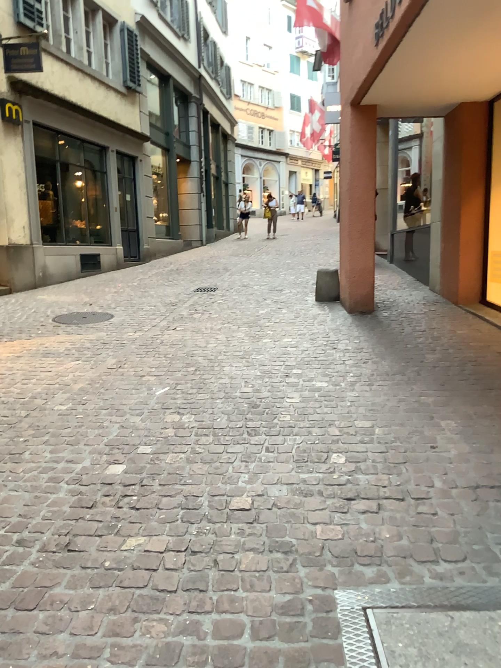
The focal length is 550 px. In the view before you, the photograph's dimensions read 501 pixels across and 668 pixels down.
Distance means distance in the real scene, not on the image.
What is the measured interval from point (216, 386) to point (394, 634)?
2446mm

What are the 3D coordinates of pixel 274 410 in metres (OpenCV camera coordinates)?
(0.15, 0.52, 3.48)

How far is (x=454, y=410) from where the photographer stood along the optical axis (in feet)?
10.8

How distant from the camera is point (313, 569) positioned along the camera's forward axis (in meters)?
1.97

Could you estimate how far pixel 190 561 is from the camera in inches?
80.2

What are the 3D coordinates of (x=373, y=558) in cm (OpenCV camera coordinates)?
(45, 84, 202)

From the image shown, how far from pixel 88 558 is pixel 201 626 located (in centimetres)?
58

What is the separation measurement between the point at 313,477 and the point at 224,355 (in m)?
2.23

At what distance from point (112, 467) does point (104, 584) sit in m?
0.92

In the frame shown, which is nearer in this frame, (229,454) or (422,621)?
(422,621)

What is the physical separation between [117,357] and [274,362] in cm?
136

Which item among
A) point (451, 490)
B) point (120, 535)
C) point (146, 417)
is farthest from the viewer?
point (146, 417)

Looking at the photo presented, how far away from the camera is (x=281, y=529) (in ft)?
7.25

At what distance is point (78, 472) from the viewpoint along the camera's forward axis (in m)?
2.77

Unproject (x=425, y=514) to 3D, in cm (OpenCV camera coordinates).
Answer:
(72, 77, 228)

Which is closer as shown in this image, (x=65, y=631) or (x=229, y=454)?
(x=65, y=631)

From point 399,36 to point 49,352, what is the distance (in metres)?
3.81

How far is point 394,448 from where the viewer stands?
2.85 m

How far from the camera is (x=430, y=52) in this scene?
14.3 feet

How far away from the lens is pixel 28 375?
4.38 metres

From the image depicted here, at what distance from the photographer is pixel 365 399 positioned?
3562 millimetres

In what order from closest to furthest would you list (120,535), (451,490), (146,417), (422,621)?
(422,621), (120,535), (451,490), (146,417)
